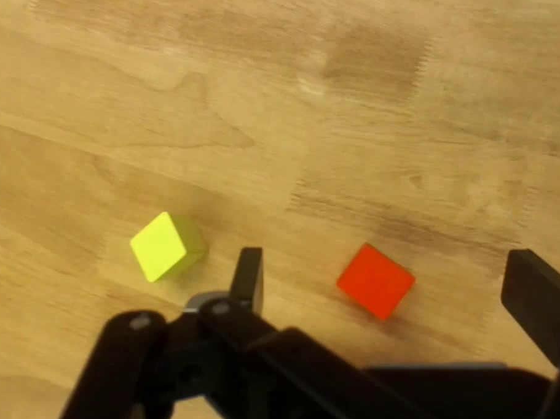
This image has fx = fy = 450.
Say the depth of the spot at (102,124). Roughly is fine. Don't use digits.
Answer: three hundred ten millimetres
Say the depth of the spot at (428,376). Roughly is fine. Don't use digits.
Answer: ninety-two millimetres
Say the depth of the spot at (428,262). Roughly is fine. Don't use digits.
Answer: two hundred sixty-one millimetres
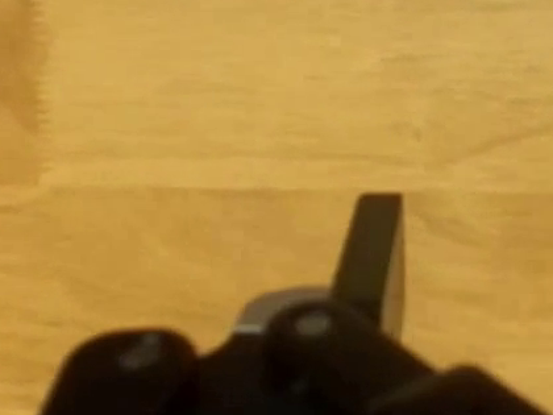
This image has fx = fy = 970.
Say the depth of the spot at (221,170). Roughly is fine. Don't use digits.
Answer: three hundred twelve millimetres
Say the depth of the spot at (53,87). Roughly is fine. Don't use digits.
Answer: three hundred thirty-nine millimetres
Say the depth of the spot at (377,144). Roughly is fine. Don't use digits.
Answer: two hundred eighty-five millimetres
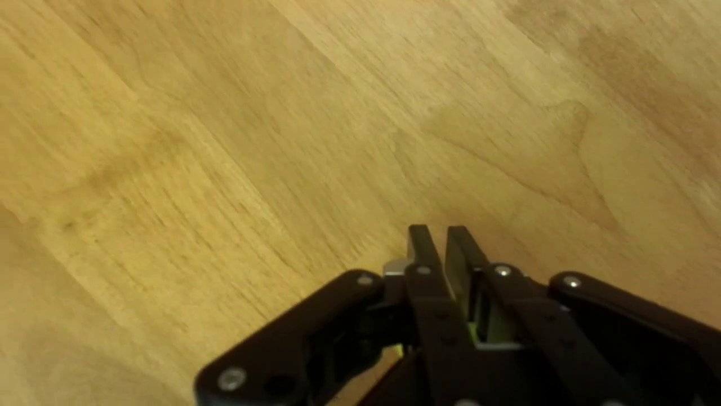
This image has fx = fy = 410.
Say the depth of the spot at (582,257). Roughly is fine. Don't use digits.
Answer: one hundred ninety-two millimetres
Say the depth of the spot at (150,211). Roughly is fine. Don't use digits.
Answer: one hundred eighty-nine millimetres
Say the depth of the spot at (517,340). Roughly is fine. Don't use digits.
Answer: ninety-eight millimetres
